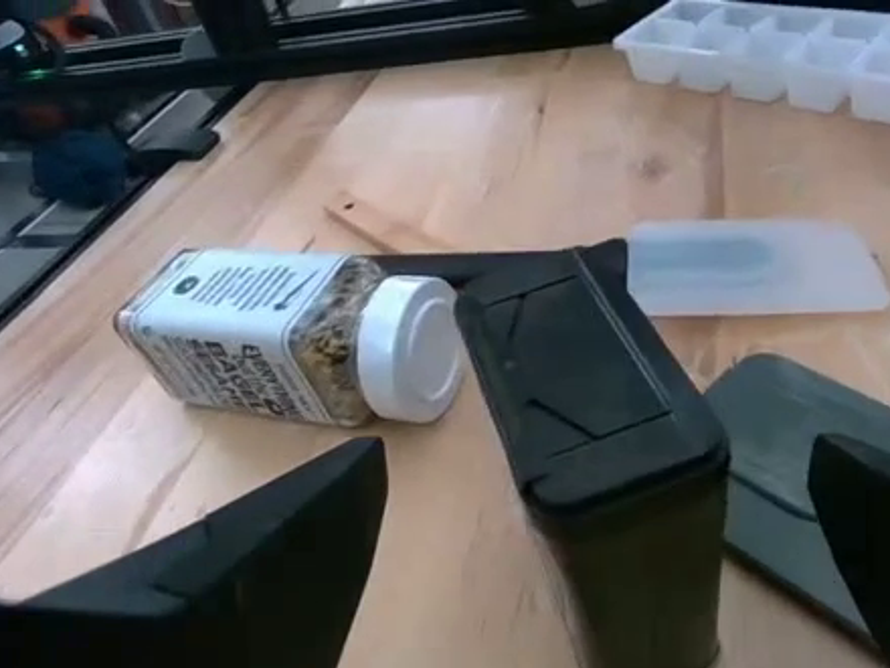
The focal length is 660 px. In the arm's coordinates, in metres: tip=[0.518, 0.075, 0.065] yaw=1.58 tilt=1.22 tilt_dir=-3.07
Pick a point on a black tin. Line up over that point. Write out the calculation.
Black tin: at (593, 476)
Going straight down, the gripper lands at: (604, 478)
Offset right in the image ≈ -0.001 m
Offset up in the image ≈ -0.009 m
Image right, in the arm's axes = (cos(yaw), sin(yaw)) = (cos(1.58), sin(1.58)) = (-0.009, 1.000)
Image up, in the arm's axes = (-sin(yaw), cos(yaw)) = (-1.000, -0.009)
Move = offset right * image right + offset up * image up = -0.001 * (-0.009, 1.000) + (-0.009) * (-1.000, -0.009) = (0.009, -0.001) m
Goal = tip + move = (0.518, 0.075) + (0.009, -0.001) = (0.527, 0.074) m
Length of the move = sqrt(0.009^2 + (-0.001)^2) = 0.009 m
Lined up before moving (within 0.02 m)? 0.009 < 0.02, so yes
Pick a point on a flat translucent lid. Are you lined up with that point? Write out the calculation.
Flat translucent lid: at (755, 272)
Going straight down, the gripper lands at: (604, 478)
Offset right in the image ≈ 0.056 m
Offset up in the image ≈ 0.122 m
Image right, in the arm's axes = (cos(yaw), sin(yaw)) = (cos(1.58), sin(1.58)) = (-0.009, 1.000)
Image up, in the arm's axes = (-sin(yaw), cos(yaw)) = (-1.000, -0.009)
Move = offset right * image right + offset up * image up = 0.056 * (-0.009, 1.000) + 0.122 * (-1.000, -0.009) = (-0.123, 0.055) m
Goal = tip + move = (0.518, 0.075) + (-0.123, 0.055) = (0.395, 0.130) m
Length of the move = sqrt((-0.123)^2 + 0.055^2) = 0.135 m
Lined up (within 0.02 m)? 0.135 >= 0.02, so no
